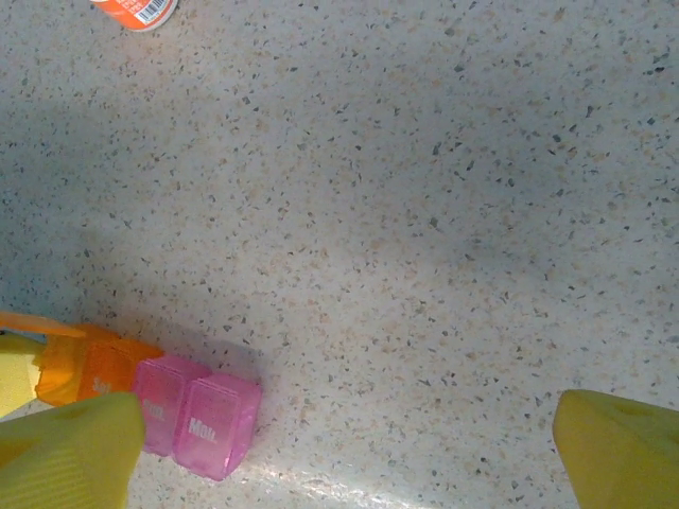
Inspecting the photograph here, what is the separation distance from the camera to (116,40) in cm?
23.3

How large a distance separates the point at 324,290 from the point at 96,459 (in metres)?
0.122

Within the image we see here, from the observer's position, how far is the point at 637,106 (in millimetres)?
159

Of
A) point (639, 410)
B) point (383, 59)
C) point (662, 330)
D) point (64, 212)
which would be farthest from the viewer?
point (64, 212)

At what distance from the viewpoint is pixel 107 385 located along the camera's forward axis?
0.634 ft

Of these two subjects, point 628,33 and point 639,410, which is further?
point 628,33

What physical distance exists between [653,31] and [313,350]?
18.9cm

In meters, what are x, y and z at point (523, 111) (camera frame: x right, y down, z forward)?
(0.076, -0.061, 0.171)

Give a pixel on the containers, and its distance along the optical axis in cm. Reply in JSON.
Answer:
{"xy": [195, 420], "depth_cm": 17.9}

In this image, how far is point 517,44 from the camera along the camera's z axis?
173mm

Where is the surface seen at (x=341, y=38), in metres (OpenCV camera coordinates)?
(0.000, -0.104, 0.195)

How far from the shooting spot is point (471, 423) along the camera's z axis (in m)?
0.170

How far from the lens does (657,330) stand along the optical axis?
0.154 metres

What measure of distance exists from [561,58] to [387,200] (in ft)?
0.298

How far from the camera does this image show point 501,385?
168 millimetres

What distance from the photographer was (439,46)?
0.182m

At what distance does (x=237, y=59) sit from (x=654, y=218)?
200 mm

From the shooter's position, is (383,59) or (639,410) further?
(383,59)
